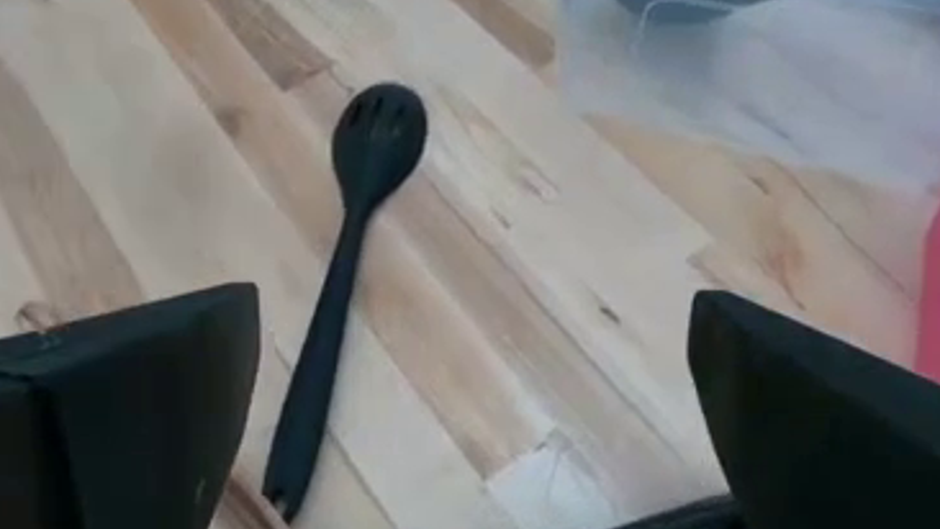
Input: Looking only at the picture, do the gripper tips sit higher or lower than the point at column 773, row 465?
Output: higher
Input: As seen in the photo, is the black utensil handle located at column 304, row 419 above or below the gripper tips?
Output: below
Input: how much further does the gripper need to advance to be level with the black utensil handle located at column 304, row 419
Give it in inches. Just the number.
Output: 9.3
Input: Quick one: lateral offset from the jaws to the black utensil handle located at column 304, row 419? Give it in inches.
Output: left: 2.2
